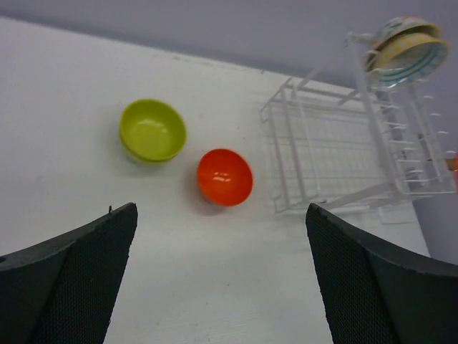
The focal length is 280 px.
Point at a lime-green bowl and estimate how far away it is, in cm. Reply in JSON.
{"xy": [153, 130], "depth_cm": 51.7}
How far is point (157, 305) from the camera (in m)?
0.453
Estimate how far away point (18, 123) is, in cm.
45.6
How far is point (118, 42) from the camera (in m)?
0.585
